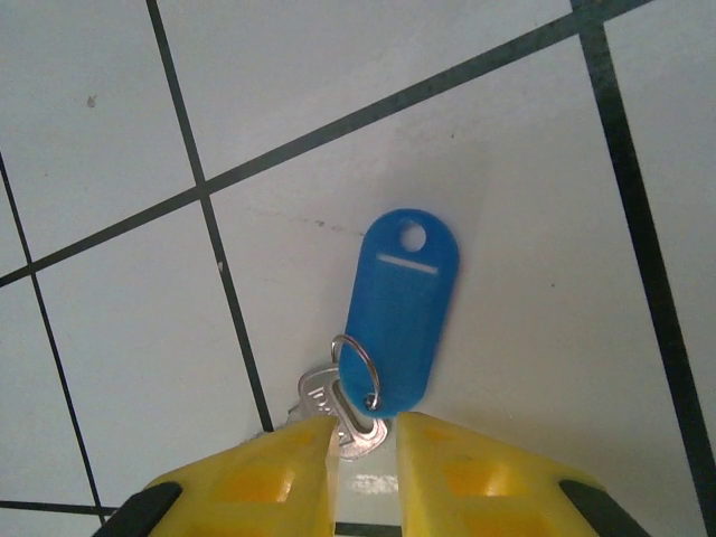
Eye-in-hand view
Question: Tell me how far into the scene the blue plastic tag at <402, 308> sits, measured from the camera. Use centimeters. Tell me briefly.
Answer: 10 centimeters, roughly.

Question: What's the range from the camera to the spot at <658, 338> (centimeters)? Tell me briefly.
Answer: Looks like 8 centimeters.

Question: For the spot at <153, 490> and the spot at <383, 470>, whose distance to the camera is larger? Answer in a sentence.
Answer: The spot at <383, 470> is more distant.

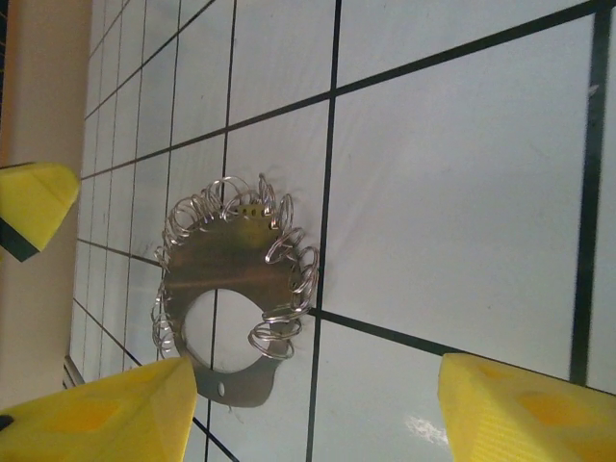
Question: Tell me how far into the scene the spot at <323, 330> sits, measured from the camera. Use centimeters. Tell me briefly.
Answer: 17 centimeters, roughly.

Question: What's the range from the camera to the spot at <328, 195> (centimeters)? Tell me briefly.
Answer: Looks like 17 centimeters.

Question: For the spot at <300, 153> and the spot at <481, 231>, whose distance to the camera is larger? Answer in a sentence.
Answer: The spot at <300, 153> is more distant.

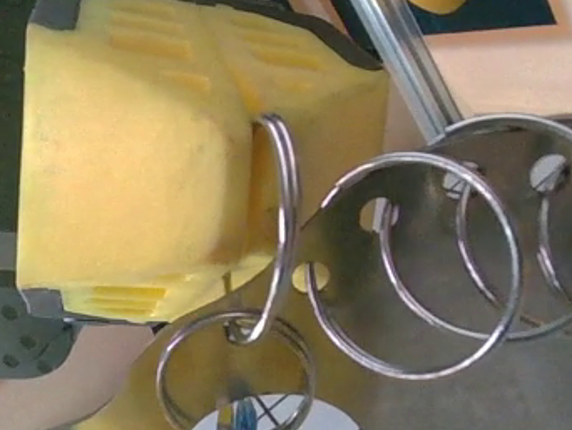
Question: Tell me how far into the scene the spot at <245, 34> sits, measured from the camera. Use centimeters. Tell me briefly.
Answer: 11 centimeters, roughly.

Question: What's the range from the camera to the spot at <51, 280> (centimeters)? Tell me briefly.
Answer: Looks like 8 centimeters.

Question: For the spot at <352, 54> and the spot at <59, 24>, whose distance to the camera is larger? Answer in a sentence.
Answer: The spot at <352, 54> is more distant.

